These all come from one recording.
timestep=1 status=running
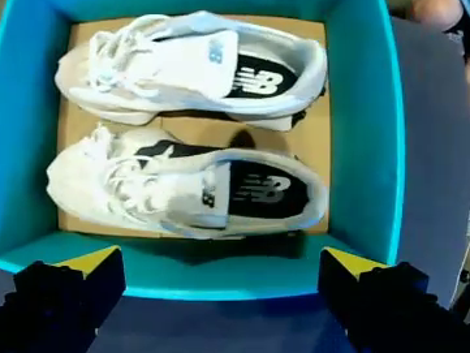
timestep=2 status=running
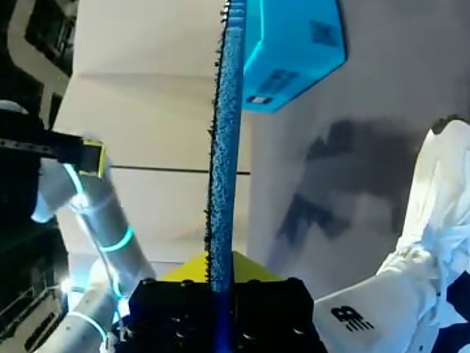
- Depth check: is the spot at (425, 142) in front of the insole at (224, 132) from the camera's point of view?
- No.
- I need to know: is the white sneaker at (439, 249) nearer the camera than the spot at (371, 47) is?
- Yes.
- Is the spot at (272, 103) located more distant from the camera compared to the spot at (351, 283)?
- Yes.
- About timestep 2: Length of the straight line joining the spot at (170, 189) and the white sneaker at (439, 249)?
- 1.605 m.
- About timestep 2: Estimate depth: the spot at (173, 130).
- 1.689 m.
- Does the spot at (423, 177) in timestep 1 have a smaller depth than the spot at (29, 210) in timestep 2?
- No.
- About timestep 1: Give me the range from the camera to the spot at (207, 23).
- 0.206 m.
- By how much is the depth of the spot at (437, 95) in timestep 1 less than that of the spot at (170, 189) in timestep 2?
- 1.302 m.
